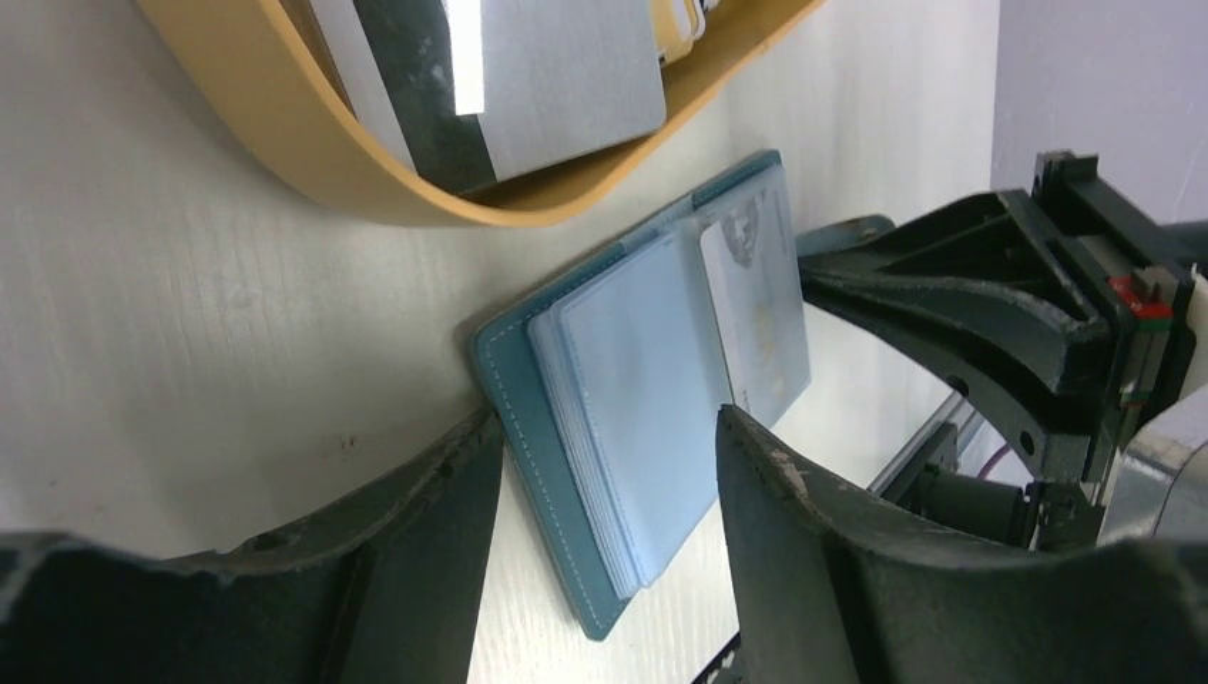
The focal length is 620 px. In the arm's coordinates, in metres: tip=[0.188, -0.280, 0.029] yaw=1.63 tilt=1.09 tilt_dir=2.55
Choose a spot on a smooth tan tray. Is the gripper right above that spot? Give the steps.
Smooth tan tray: pixel (245, 43)
Going straight down, the gripper lands at: (564, 413)
Offset right in the picture ≈ -0.080 m
Offset up in the picture ≈ 0.063 m
Picture right, in the arm's axes = (cos(yaw), sin(yaw)) = (cos(1.63), sin(1.63)) = (-0.059, 0.998)
Picture up, in the arm's axes = (-sin(yaw), cos(yaw)) = (-0.998, -0.059)
Move = offset right × picture right + offset up × picture up = -0.080 × (-0.059, 0.998) + 0.063 × (-0.998, -0.059) = (-0.058, -0.084) m
Target = tip + move = (0.188, -0.280) + (-0.058, -0.084) = (0.130, -0.364) m
Length of the move = √((-0.058)² + (-0.084)²) = 0.102 m
Lined up (within 0.02 m)? 0.102 ≥ 0.02, so no
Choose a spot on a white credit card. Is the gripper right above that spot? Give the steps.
White credit card: pixel (748, 252)
Going straight down, the gripper lands at: (564, 413)
Offset right in the picture ≈ 0.084 m
Offset up in the picture ≈ 0.044 m
Picture right, in the arm's axes = (cos(yaw), sin(yaw)) = (cos(1.63), sin(1.63)) = (-0.059, 0.998)
Picture up, in the arm's axes = (-sin(yaw), cos(yaw)) = (-0.998, -0.059)
Move = offset right × picture right + offset up × picture up = 0.084 × (-0.059, 0.998) + 0.044 × (-0.998, -0.059) = (-0.049, 0.081) m
Target = tip + move = (0.188, -0.280) + (-0.049, 0.081) = (0.139, -0.199) m
Length of the move = √((-0.049)² + 0.081²) = 0.095 m
Lined up (within 0.02 m)? 0.095 ≥ 0.02, so no
